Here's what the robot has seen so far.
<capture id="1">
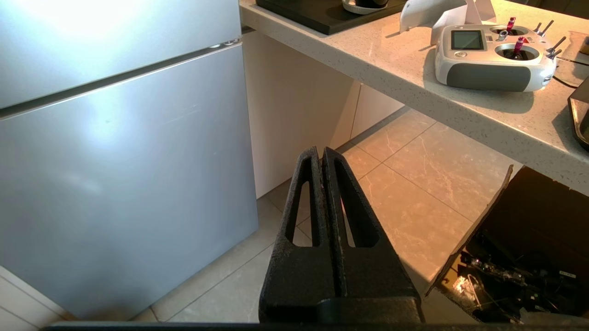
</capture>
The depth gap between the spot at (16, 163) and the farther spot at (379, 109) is 1050 mm.
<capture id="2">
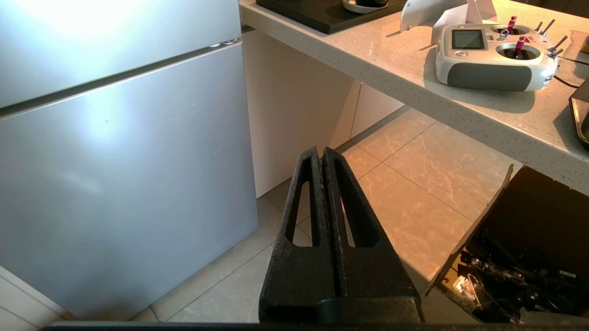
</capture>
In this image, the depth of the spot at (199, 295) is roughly 1047 mm.
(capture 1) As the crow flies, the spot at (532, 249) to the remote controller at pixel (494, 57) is 988 mm.
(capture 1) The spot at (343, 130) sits 1412 mm from the camera.
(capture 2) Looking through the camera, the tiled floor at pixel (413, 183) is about 1447 mm away.
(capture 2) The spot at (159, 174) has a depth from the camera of 731 mm.
